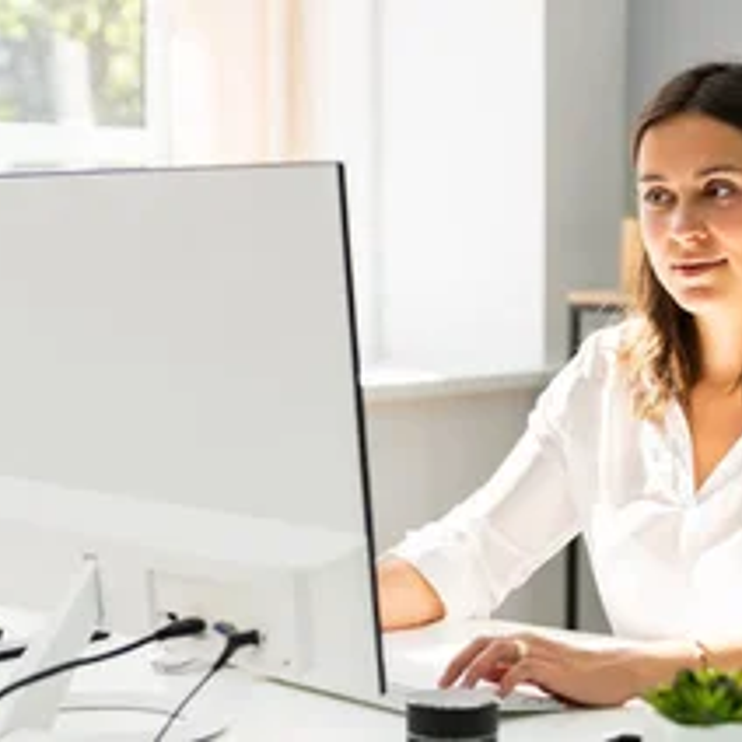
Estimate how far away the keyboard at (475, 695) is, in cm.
194.9
